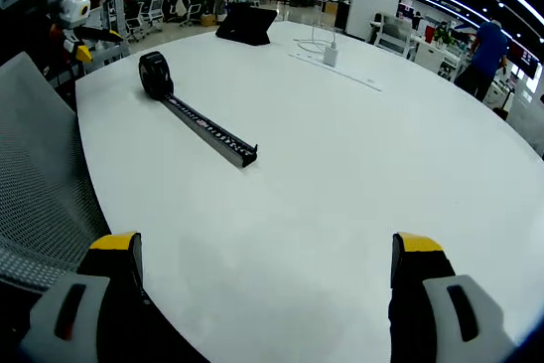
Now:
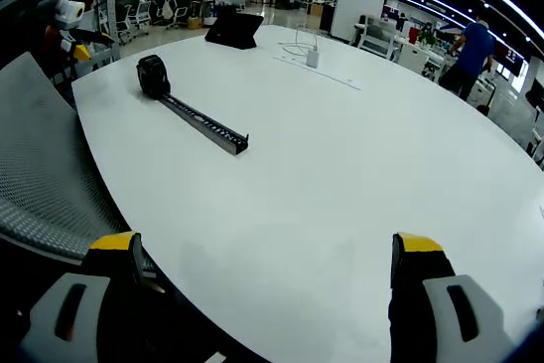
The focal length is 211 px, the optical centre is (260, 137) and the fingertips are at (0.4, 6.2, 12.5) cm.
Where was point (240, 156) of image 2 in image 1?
[247, 169]
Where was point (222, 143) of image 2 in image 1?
[228, 154]
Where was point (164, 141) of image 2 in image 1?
[162, 149]
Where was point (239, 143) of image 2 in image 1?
[246, 155]
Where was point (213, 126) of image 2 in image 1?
[218, 133]
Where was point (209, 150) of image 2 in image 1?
[213, 161]
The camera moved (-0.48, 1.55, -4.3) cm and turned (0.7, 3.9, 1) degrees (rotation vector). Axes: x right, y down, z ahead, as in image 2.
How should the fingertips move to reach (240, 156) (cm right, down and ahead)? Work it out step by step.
In image 1: (247, 169)
Lens distortion: small
With the camera's turn undone = (247, 169) rotated by (-0.7, -3.9, -1) degrees = (233, 172)
Shift in y = 172 - 156 = 16 px
Pixels from centre = 172 - 137 = 35 px
Depth = (focal length · move down - pixels from centre · move ahead) / shift = (211 · 1.55 - 35 · (-4.3)) / 16 = (327.05 - (-150.5)) / 16 = 477.55 / 16 = 29.8 cm
Right of the camera = (x - centre x) · depth / focal length = (240 - 260) · 29.8 / 211 = -2.8 cm
Down from the camera = (y - centre y) · depth / focal length = (156 - 137) · 29.8 / 211 = 2.7 cm
Offset = (right, down, depth) - fingertips = (-2.8, 2.7, 29.8) - (0.4, 6.2, 12.5) = (-3.2, -3.5, 17.3) cm
Would the fingertips close on that exact spot? no
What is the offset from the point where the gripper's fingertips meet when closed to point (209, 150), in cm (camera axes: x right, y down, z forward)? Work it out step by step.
In image 1: (213, 161)
Lens distortion: small
With the camera's turn undone = (213, 161) rotated by (-0.7, -3.9, -1) degrees = (198, 165)
Shift in y = 165 - 150 = 15 px
Pixels from centre = 165 - 137 = 28 px
Depth = (focal length · move down - pixels from centre · move ahead) / shift = (211 · 1.55 - 28 · (-4.3)) / 15 = (327.05 - (-120.4)) / 15 = 447.45 / 15 = 29.8 cm
Right of the camera = (x - centre x) · depth / focal length = (209 - 260) · 29.8 / 211 = -7.2 cm
Down from the camera = (y - centre y) · depth / focal length = (150 - 137) · 29.8 / 211 = 1.8 cm
Offset = (right, down, depth) - fingertips = (-7.2, 1.8, 29.8) - (0.4, 6.2, 12.5) = (-7.6, -4.4, 17.3) cm
Would the fingertips close on that exact spot? no
